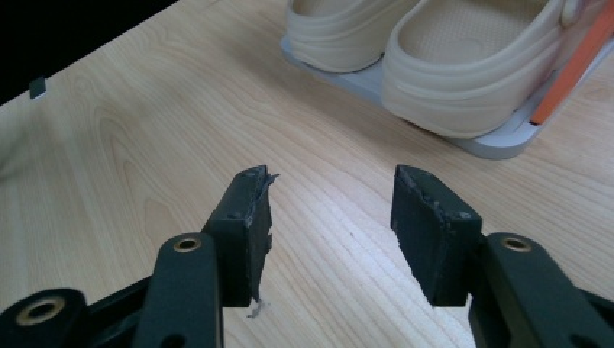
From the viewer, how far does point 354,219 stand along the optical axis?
202 millimetres

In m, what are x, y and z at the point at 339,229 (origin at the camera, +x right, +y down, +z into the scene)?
(0.021, 0.036, 0.200)

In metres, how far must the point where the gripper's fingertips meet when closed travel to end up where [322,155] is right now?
0.127

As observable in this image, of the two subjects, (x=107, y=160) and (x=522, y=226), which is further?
(x=107, y=160)

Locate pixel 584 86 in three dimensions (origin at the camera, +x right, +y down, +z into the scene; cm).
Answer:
(19.4, -6.1, 21.8)

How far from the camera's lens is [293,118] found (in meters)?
0.269

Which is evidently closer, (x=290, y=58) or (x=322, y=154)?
(x=322, y=154)

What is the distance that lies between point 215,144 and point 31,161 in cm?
21.3

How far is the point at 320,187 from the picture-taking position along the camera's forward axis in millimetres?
222

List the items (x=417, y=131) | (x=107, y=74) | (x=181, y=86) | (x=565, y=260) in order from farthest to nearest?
(x=107, y=74)
(x=181, y=86)
(x=417, y=131)
(x=565, y=260)

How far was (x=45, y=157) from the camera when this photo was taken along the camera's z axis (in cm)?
32.3

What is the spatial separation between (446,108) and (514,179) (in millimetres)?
64

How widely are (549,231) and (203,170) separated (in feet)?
0.776

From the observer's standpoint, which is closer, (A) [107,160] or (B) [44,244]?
(B) [44,244]

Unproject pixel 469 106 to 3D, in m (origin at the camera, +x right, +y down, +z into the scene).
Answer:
(0.092, -0.038, 0.177)

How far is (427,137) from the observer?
225 millimetres

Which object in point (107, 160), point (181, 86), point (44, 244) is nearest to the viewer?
point (44, 244)

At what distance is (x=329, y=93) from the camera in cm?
27.6

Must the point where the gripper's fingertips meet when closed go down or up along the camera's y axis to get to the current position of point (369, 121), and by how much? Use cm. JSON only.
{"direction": "up", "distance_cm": 4.8}

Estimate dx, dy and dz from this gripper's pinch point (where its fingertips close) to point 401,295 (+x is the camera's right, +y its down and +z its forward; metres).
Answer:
(0.043, 0.059, 0.057)

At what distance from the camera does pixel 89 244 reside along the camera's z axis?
242 millimetres

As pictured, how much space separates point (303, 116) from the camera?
10.50 inches

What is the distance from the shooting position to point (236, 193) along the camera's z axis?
0.085m

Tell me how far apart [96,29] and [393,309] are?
0.547 m

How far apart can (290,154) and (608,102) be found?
0.219 metres

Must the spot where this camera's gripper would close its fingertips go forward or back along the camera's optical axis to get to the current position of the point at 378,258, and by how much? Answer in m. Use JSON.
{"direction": "forward", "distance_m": 0.071}

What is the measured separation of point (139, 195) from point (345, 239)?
176mm
